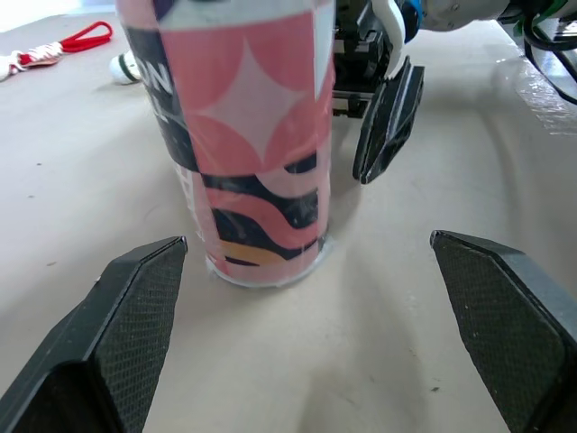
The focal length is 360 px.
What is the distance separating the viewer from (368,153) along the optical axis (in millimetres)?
153

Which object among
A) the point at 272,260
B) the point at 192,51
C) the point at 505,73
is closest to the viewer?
the point at 192,51

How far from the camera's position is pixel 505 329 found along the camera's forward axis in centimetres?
7.0

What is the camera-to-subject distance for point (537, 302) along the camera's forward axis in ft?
0.205

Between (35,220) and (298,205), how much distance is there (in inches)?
6.48

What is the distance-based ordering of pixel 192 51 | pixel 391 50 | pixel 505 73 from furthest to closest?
pixel 505 73, pixel 391 50, pixel 192 51

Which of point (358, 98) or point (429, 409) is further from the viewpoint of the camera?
point (358, 98)

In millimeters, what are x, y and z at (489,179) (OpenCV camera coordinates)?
(110, -19, 192)

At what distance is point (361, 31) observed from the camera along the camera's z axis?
0.562 feet

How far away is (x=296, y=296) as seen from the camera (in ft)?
0.483

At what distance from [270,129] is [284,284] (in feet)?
0.242

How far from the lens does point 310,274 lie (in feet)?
0.509

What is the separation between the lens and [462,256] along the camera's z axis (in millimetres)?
87

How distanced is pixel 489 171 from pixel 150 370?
19.8 centimetres

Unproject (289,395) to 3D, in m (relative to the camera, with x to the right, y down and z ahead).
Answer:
(0.000, 0.060, 0.116)

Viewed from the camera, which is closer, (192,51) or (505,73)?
(192,51)

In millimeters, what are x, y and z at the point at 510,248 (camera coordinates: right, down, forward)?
(49, 7, 77)

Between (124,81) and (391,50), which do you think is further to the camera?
(124,81)

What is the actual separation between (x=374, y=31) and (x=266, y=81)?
111 mm

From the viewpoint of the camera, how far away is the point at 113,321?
0.061 m

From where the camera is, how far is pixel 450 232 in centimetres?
9.9

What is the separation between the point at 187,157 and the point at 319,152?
4.3 centimetres

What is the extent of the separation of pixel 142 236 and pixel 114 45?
39.5cm
